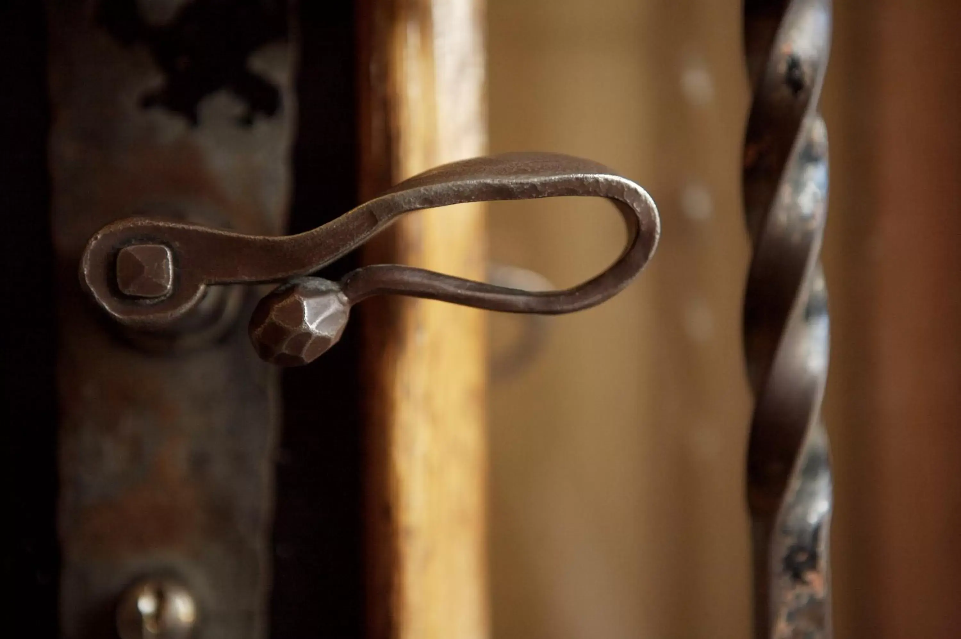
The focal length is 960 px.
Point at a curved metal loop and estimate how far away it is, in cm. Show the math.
Location: (369, 220)
Opposite edges: (81, 278), (652, 211)
Size in pixels = √((652 - 81)² + (278 - 211)²) = 575 px
True size ≈ 12.5 cm
Depth = focal length × true size / size in pixels = 960 × 12.5 / 575 = 20.9 cm
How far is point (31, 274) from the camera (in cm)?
24.4
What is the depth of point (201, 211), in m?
0.25
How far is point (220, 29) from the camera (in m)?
0.25
